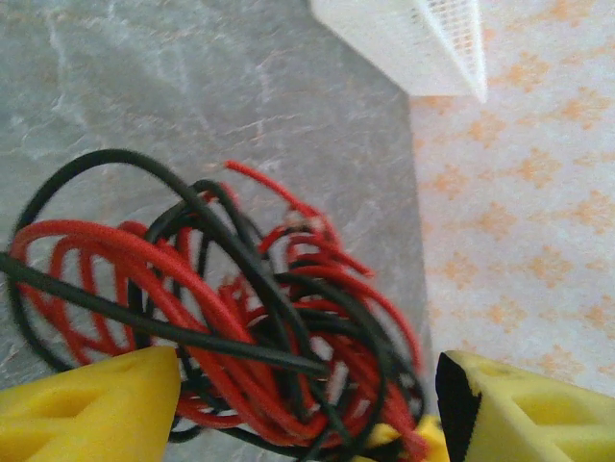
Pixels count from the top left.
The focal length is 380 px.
The wall at <519, 212> sits 55.4 cm from the camera.
The point at <614, 257> sits 49.4 cm from the camera.
A string stretched from the wall at <519, 212> to the point at <614, 257> would measure 12.6 cm.
Relative to the camera, the point at <409, 205> sits at a depth of 53.9 cm.
In camera coordinates, the point at <99, 48> has a depth of 18.3 cm.
Comparing the point at <345, 218> with the point at <421, 340>, the object at greater depth is the point at <421, 340>.
From the look of it, the point at <400, 224> is 50.0 cm from the camera.
